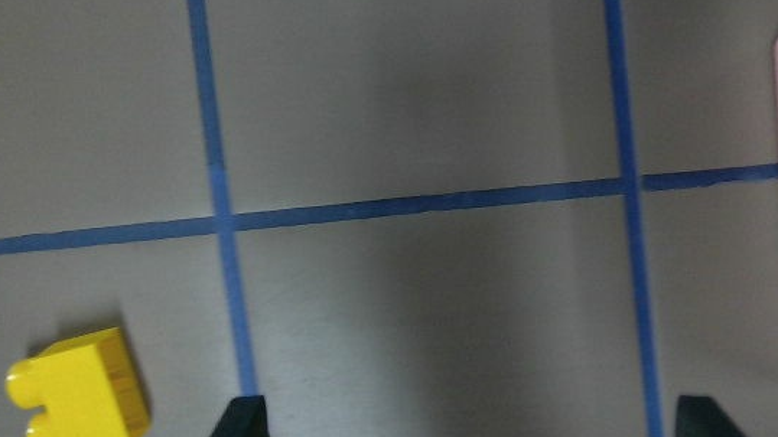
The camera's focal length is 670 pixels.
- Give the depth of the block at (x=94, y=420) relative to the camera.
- I'd say 35.9 centimetres.
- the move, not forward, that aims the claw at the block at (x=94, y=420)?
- About 19.1 centimetres left and 10.1 centimetres down.
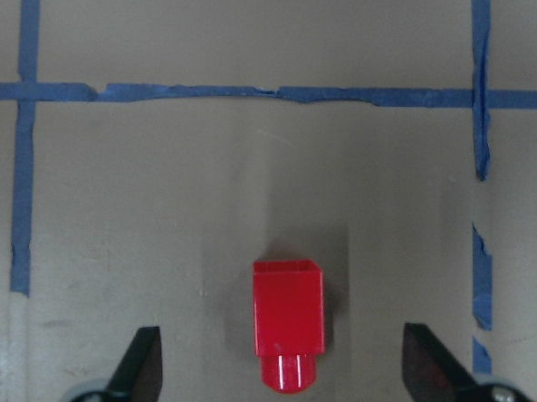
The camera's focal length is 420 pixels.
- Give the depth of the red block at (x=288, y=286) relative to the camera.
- I'd say 18.6 centimetres.
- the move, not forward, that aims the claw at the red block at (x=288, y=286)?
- About 0.6 centimetres right and 1.0 centimetres up.
